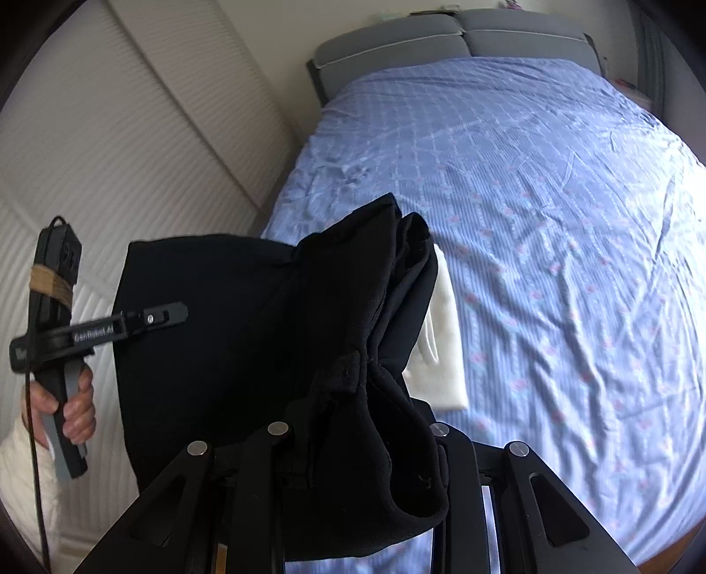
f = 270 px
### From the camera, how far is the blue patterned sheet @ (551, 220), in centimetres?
36.2

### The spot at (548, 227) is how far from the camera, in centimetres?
35.8

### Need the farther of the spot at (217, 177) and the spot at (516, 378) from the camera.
spot at (217, 177)

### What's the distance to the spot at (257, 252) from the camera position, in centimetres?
20.7

